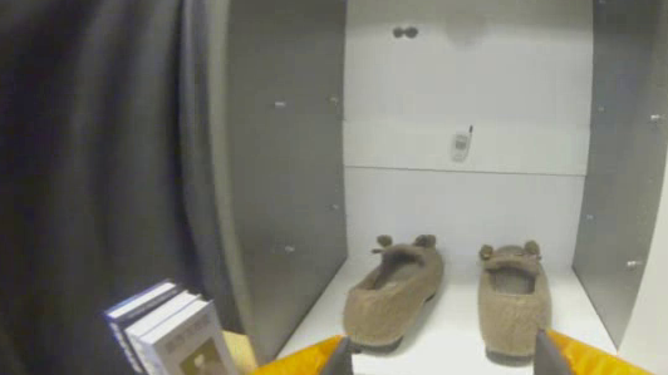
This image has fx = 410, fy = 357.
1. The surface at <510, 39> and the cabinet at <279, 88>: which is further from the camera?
the surface at <510, 39>
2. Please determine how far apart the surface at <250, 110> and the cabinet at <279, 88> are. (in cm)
6.2 cm
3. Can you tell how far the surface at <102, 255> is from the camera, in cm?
86.1 cm
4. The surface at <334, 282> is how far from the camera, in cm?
55.5 cm
